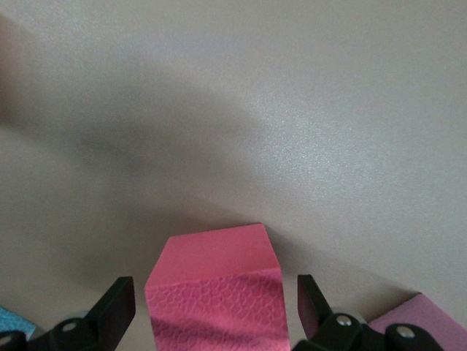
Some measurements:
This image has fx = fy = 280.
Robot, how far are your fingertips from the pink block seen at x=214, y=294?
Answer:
0.045 m.
